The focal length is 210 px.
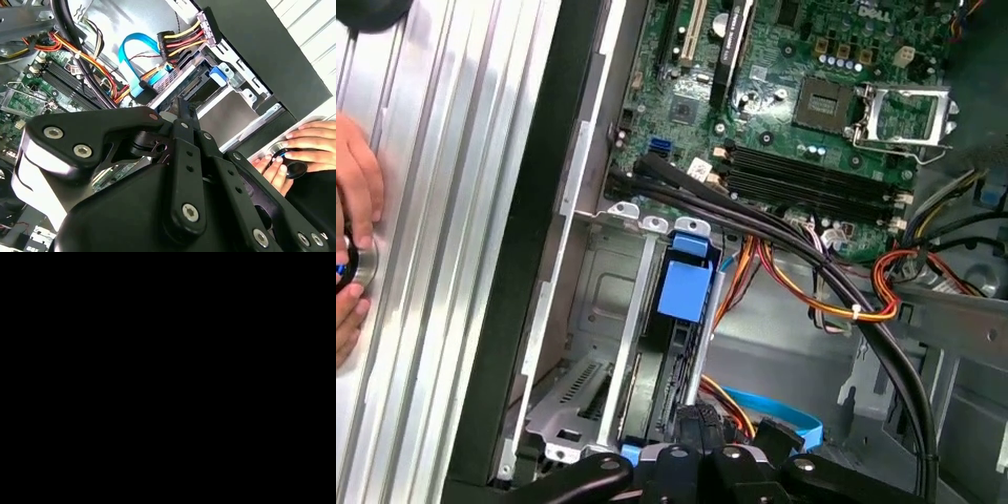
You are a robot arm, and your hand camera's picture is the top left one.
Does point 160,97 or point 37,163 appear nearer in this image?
point 37,163

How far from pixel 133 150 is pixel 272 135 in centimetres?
15.0

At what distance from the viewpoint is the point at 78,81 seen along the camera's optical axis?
32.2cm

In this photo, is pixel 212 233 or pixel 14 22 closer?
pixel 212 233

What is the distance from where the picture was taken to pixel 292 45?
0.158 metres

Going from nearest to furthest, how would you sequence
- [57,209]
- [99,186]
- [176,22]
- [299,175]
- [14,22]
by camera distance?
[57,209] → [14,22] → [176,22] → [299,175] → [99,186]

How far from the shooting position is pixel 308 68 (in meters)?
0.167

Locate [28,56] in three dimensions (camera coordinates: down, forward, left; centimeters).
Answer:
(-10.0, 29.9, 20.2)

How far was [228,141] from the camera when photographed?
211 millimetres

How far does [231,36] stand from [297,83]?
0.235ft

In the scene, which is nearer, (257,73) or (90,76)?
(257,73)

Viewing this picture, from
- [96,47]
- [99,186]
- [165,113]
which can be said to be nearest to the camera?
[165,113]

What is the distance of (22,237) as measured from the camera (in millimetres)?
309

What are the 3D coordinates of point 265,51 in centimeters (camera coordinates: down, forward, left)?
(-5.7, 16.1, -7.7)

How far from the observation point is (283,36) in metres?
0.155

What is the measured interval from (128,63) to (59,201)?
0.357ft

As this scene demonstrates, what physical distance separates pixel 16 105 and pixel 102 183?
216 mm

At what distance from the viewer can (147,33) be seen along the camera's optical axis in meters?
0.310

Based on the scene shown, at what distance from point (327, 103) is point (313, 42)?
0.122 m

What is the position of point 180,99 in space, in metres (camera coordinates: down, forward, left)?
(-0.019, 0.158, -0.010)

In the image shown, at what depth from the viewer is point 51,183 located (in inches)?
2.65

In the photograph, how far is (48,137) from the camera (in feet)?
0.225

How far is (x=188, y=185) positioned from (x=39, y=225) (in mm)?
379
